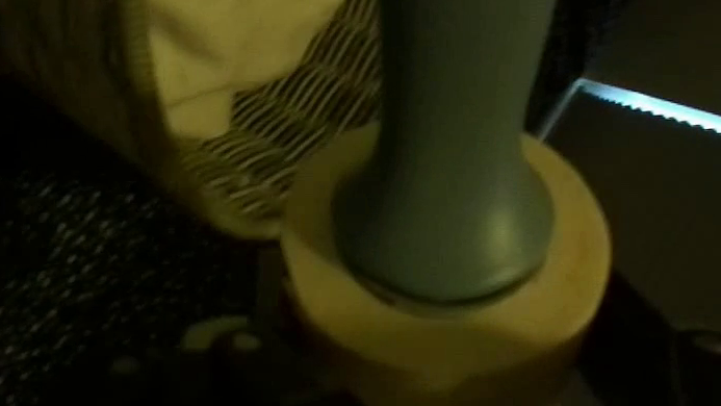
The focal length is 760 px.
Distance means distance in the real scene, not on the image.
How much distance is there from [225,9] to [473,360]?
0.764ft

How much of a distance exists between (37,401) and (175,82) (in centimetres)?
22.9

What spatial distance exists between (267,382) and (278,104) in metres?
0.31

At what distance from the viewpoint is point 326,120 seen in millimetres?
405

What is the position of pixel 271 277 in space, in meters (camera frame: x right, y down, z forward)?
(-0.017, 0.014, 0.147)

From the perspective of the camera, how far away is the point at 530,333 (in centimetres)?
12.8

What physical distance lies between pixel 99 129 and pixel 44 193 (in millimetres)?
213

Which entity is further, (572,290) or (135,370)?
(572,290)

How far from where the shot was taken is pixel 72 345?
44.3 cm

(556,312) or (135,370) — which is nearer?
(135,370)

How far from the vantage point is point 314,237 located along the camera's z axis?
0.440 ft

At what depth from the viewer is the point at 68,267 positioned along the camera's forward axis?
444 mm

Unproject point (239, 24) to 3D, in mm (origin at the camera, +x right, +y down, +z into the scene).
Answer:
(-52, -77, 326)

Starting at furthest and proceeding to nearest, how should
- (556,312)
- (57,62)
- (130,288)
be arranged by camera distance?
(130,288) > (57,62) > (556,312)

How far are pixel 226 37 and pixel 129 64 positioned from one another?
111mm

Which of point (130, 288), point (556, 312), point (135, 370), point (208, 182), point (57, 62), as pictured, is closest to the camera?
point (135, 370)

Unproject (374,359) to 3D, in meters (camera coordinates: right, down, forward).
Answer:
(0.002, 0.025, 0.124)

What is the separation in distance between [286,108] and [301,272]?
28.4 centimetres

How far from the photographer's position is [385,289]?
0.417 ft

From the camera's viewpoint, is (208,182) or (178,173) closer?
(178,173)

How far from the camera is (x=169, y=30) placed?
310 millimetres

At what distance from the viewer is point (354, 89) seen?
0.41 metres

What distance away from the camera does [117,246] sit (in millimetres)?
461
